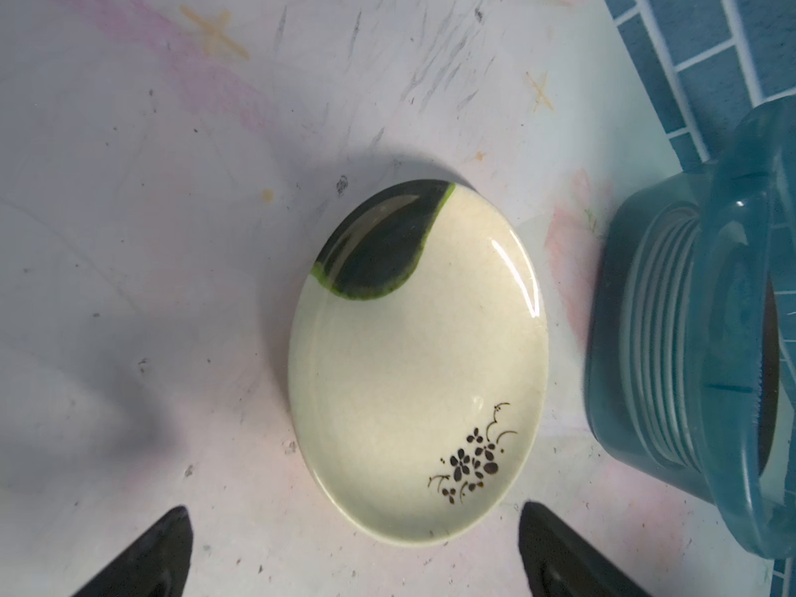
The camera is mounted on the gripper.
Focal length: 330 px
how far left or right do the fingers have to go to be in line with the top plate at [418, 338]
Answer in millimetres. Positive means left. -31
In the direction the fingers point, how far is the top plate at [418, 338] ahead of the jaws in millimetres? 82
